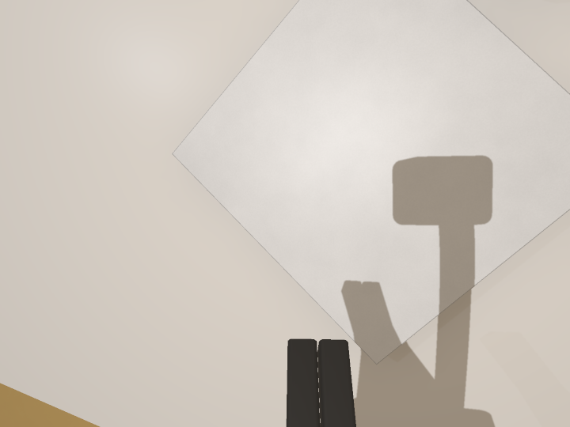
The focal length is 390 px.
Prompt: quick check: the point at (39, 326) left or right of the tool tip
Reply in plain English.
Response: To reach the point at (39, 326), the hand has to go left.

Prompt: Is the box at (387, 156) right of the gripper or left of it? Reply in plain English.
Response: In the photo, the box is found to the right of the gripper.

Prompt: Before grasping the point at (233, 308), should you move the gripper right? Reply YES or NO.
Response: NO.

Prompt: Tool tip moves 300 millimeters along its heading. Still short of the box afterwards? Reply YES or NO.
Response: NO.

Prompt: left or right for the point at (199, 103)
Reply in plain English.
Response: With respect to the fingers, the point at (199, 103) is located on the left.

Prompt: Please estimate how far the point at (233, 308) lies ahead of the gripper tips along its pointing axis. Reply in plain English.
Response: Counting only the direction the gripper points, the point at (233, 308) is ahead of the jaw tips by 84 millimeters.

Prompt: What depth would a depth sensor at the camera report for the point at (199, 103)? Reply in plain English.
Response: The point at (199, 103) is at a depth of 264 millimeters.

